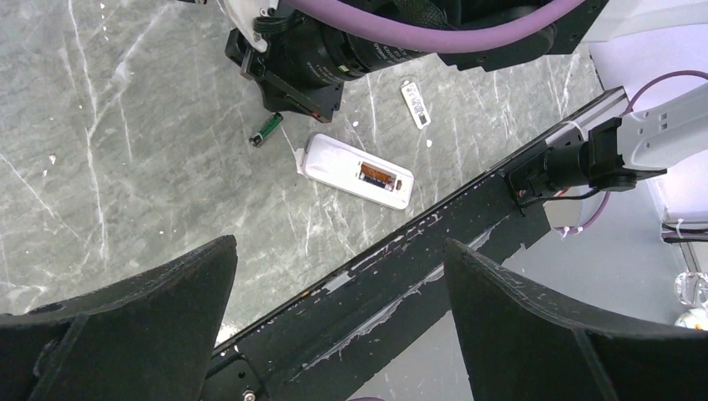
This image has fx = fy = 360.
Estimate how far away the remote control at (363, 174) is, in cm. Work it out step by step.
Actual span ≈ 13.1 cm
Edge pixels: (304, 152), (410, 192)
Span in the image = √((410 - 304)² + (192 - 152)²) = 113 px
Depth = focal length × actual span / span in the image = 360 × 13.1 / 113 = 41.7 cm
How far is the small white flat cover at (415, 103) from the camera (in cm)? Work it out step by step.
Actual span ≈ 6.1 cm
Edge pixels: (405, 81), (425, 125)
Span in the image = √((425 - 405)² + (125 - 81)²) = 48 px
Depth = focal length × actual span / span in the image = 360 × 6.1 / 48 = 45.8 cm
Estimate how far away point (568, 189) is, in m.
0.55
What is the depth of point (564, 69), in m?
0.61
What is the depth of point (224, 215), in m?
0.35
